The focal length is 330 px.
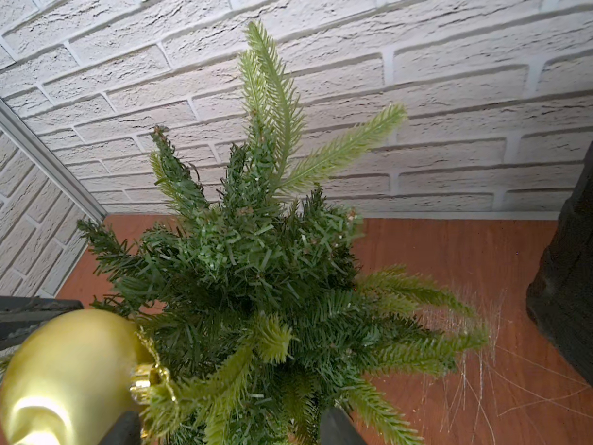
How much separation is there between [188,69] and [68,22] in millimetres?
199

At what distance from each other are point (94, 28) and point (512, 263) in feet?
2.189

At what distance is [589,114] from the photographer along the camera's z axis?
442 mm

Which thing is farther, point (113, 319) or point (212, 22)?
point (212, 22)

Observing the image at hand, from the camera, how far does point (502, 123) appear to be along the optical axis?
0.469m

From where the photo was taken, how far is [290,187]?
21.6cm

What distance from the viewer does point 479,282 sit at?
486 millimetres

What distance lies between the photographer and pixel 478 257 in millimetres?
506

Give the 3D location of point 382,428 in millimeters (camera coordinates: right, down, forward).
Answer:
(53, 122, 217)

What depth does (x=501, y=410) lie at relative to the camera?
1.304 feet

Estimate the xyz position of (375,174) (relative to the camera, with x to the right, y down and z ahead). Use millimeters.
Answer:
(118, -71, 564)

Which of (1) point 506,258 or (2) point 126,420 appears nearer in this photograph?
(2) point 126,420

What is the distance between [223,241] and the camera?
0.173 m

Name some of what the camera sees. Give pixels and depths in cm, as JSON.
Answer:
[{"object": "satin gold ornament", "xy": [68, 385], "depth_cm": 9.8}]

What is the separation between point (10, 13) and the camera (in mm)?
460

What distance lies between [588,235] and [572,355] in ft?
0.519

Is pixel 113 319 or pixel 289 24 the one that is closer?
pixel 113 319

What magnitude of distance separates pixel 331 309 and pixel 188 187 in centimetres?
13.2
